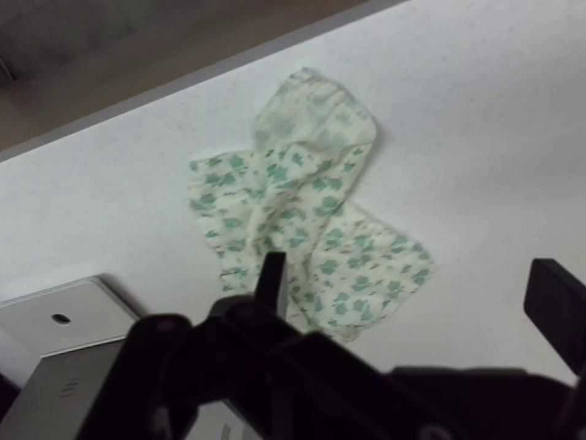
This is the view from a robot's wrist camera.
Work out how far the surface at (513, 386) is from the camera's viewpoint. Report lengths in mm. approx. 89 mm
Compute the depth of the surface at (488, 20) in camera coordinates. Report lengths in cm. approx. 31 cm
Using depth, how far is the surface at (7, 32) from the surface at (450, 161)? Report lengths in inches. approx. 54 in
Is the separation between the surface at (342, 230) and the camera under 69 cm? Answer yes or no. yes
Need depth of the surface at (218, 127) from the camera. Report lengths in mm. approx. 391 mm
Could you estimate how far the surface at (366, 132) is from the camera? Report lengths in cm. approx. 36 cm
